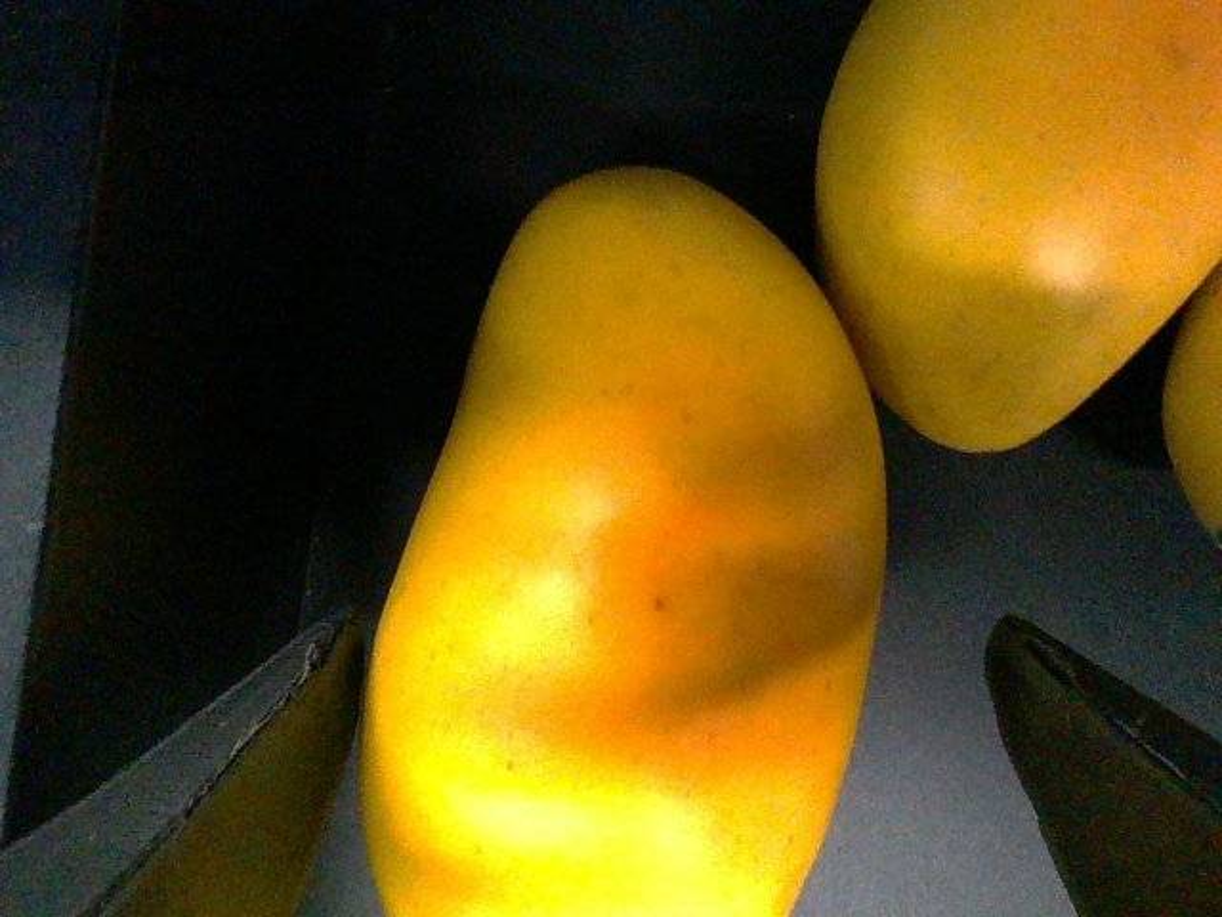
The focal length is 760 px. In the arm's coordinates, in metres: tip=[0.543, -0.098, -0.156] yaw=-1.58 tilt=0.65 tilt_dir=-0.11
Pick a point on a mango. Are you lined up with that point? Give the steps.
Mango: pixel (623, 497)
Going straight down, the gripper lands at: (670, 638)
Gap right in the image ≈ -0.009 m
Gap up in the image ≈ 0.017 m
Image right, in the arm's axes = (cos(yaw), sin(yaw)) = (cos(-1.58), sin(-1.58)) = (-0.009, -1.000)
Image up, in the arm's axes = (-sin(yaw), cos(yaw)) = (1.000, -0.009)
Move = gap right × image right + gap up × image up = -0.009 × (-0.009, -1.000) + 0.017 × (1.000, -0.009) = (0.017, 0.009) m
Target = tip + move = (0.543, -0.098) + (0.017, 0.009) = (0.560, -0.089) m
Length of the move = √(0.017² + 0.009²) = 0.019 m
Lined up (within 0.02 m)? 0.019 < 0.02, so yes
